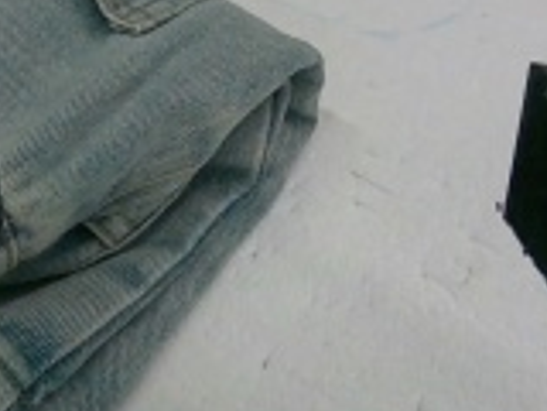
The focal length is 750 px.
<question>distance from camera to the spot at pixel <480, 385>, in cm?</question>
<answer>About 18.8 cm</answer>
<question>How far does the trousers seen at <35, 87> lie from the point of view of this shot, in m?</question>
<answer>About 0.182 m</answer>
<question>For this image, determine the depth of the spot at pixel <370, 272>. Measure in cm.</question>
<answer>About 20.8 cm</answer>
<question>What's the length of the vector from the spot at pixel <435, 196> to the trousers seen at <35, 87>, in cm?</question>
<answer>About 12.0 cm</answer>
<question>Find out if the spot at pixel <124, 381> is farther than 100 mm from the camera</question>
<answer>Yes</answer>
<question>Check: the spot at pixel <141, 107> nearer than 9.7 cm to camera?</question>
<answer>No</answer>
